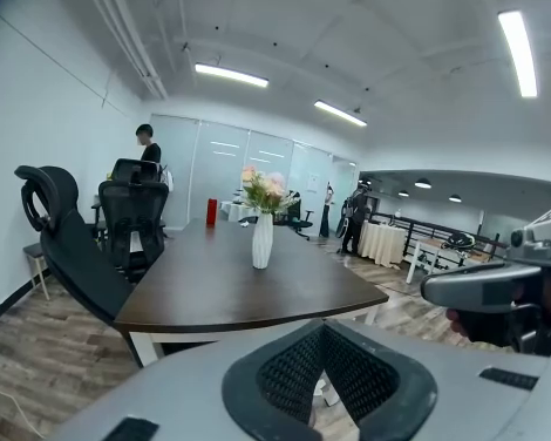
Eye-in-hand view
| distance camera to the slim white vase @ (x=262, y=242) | 0.6 m |
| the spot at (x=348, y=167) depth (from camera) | 4.9 m |
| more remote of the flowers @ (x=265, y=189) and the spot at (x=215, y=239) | the spot at (x=215, y=239) |
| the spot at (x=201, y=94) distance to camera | 3.5 m |
